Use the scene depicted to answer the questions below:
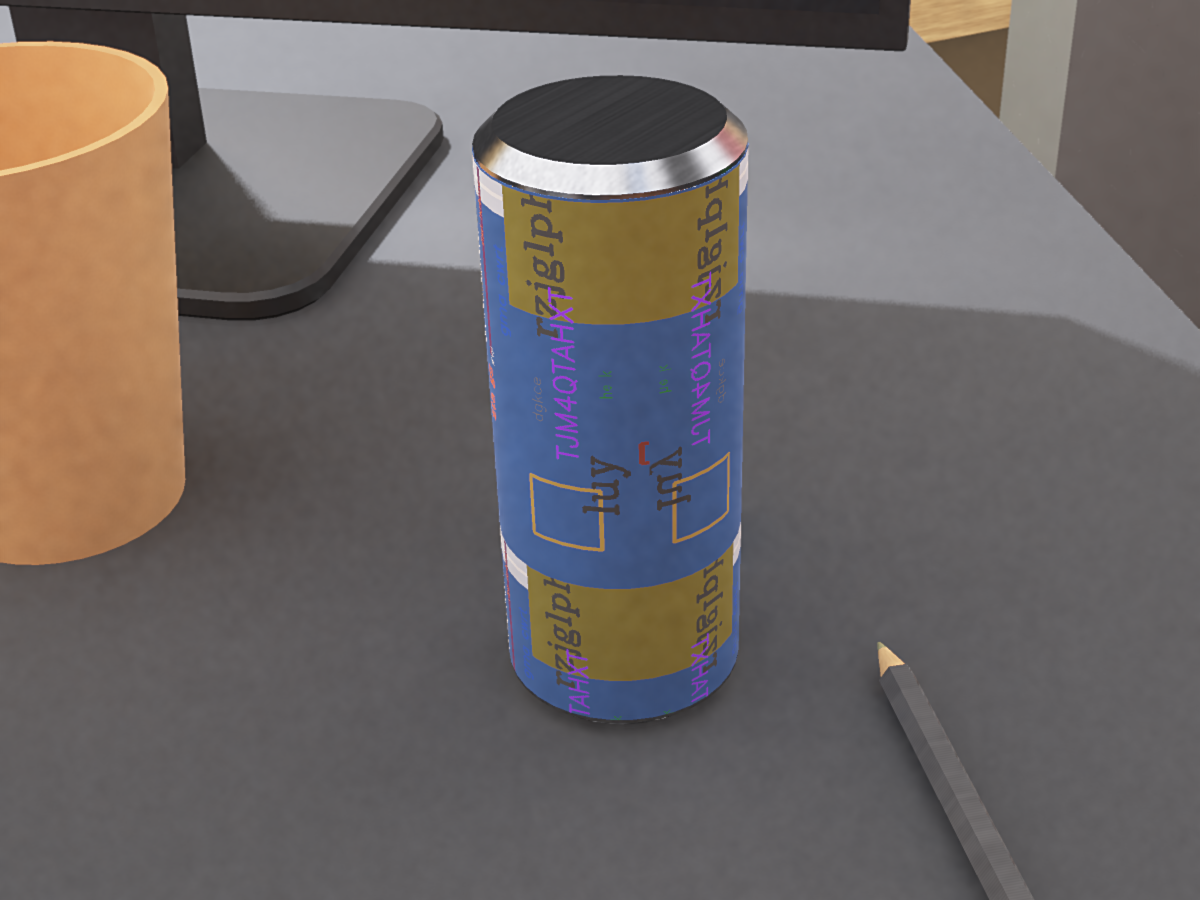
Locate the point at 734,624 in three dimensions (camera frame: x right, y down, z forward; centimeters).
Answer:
(3.0, 3.9, 38.1)

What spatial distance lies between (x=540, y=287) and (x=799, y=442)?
0.171 m

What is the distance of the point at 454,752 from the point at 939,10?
327.1cm

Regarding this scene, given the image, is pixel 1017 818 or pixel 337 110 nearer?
pixel 1017 818

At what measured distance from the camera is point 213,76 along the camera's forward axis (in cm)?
73.0

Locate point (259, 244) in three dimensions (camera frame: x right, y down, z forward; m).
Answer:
(-0.113, -0.068, 0.568)

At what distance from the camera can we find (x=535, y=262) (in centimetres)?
31.8

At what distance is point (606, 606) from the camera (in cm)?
35.7

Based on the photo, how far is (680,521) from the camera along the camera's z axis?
0.348 m

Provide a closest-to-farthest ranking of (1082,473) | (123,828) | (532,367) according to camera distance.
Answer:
(532,367), (123,828), (1082,473)

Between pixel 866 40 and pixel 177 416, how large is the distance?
0.241 meters

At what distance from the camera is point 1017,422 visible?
18.90 inches

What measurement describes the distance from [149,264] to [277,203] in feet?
0.620

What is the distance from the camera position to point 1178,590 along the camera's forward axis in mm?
414

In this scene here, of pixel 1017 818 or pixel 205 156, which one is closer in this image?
pixel 1017 818

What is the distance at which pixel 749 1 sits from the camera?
1.741 ft

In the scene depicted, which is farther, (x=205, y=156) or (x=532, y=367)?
(x=205, y=156)

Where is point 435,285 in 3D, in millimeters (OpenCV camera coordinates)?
(-54, -54, 561)

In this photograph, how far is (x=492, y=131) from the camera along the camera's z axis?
0.322 m

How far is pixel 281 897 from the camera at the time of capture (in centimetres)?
34.0

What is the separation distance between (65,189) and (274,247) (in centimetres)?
18.8

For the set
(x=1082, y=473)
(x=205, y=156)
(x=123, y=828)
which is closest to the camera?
(x=123, y=828)

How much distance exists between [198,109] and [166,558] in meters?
0.252
